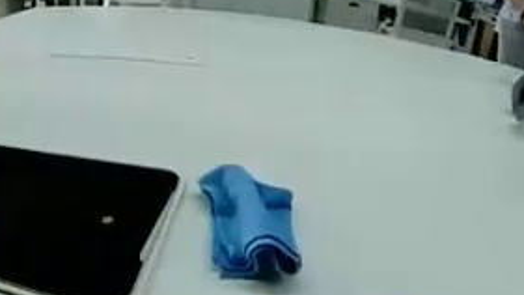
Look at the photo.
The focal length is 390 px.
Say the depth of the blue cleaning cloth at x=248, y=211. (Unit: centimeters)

25.4

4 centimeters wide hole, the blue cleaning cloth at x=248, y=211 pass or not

No.

